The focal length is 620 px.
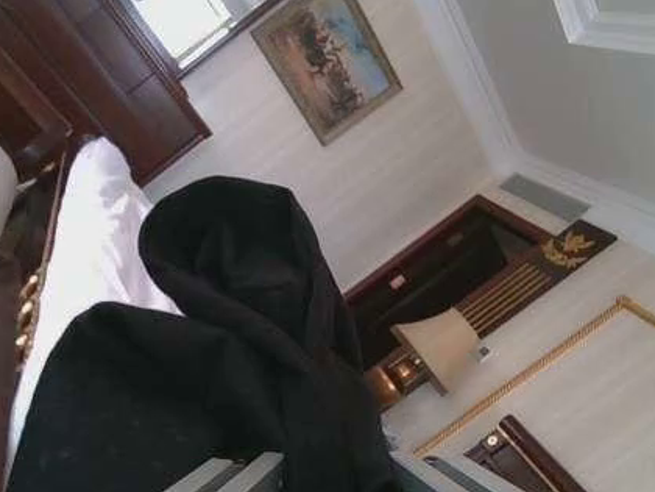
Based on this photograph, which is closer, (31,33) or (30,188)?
(30,188)

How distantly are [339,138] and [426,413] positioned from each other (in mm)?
1767

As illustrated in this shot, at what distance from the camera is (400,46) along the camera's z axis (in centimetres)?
383.9

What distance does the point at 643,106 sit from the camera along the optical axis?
2953mm

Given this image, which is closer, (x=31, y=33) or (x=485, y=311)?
(x=31, y=33)

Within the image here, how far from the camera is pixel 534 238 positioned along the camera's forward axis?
3.719 meters

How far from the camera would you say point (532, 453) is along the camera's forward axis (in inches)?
102.72

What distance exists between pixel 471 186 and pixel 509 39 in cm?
107.4

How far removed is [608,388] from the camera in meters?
2.730

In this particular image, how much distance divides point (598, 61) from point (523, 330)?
52.43 inches

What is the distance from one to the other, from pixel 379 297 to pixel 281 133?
1.300 m

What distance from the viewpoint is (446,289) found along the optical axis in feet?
14.196

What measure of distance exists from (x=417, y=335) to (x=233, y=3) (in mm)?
2010

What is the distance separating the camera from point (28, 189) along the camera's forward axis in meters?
1.633

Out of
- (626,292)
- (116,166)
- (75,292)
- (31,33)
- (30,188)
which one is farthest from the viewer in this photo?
(626,292)

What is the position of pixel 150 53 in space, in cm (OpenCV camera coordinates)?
(-83.6, -89.7, 294.1)

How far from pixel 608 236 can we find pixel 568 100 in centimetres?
76.0

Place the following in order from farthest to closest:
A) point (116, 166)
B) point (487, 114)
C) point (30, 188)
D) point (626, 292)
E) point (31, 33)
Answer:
1. point (487, 114)
2. point (626, 292)
3. point (31, 33)
4. point (30, 188)
5. point (116, 166)

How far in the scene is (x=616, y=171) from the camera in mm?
3482

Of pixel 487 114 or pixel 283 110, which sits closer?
pixel 283 110

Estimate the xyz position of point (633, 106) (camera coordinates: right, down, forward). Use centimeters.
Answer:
(141.8, -63.6, 300.8)

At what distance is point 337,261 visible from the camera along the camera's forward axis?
4.241 m

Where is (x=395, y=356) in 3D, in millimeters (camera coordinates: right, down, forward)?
(362, 600, 3304)
